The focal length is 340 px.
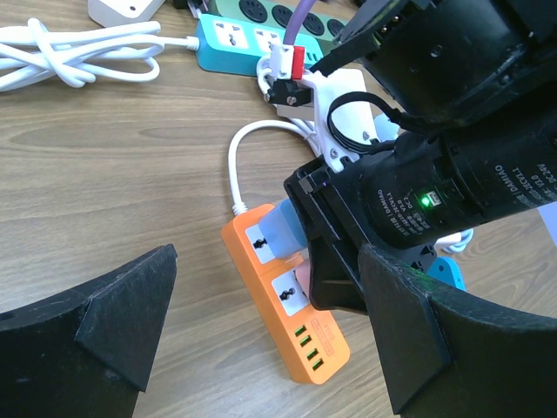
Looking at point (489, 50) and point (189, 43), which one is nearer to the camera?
point (489, 50)

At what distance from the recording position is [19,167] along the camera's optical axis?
253 millimetres

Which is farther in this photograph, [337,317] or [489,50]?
[337,317]

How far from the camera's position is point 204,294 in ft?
0.944

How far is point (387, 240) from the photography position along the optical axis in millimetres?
195

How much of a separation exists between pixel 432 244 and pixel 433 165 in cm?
8.5

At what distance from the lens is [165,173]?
30.8 centimetres

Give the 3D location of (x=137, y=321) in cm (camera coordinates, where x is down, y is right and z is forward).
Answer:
(3.5, -4.6, 11.0)

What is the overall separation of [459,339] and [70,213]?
0.903 ft

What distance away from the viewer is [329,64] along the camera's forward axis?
0.448 feet

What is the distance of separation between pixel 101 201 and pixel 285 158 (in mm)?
192

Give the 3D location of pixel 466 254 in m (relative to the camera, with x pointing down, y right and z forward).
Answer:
(0.059, 0.267, 0.486)

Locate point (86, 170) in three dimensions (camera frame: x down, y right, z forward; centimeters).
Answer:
(-3.6, -15.8, 27.5)

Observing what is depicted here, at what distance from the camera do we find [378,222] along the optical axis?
191 mm

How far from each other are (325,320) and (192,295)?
0.116m

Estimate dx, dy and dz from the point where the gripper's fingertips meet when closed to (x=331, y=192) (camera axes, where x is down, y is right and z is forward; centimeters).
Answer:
(-2.9, 3.4, 4.3)

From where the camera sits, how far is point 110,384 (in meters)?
0.092

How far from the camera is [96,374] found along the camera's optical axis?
85 mm

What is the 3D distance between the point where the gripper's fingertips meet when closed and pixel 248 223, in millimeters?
148

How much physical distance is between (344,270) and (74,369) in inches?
6.16

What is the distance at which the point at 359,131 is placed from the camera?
21.3cm

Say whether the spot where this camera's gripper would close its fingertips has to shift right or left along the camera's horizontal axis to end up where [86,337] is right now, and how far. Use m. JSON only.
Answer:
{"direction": "left", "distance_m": 0.041}

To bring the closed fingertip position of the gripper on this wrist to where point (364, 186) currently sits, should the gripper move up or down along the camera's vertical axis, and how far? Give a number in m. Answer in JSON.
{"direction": "up", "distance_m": 0.032}

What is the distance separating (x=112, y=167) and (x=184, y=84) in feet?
0.400

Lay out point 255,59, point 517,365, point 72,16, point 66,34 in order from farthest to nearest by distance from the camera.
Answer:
point 255,59, point 72,16, point 66,34, point 517,365

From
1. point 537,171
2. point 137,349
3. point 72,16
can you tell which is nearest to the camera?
point 137,349

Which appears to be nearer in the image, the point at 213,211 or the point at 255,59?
the point at 213,211
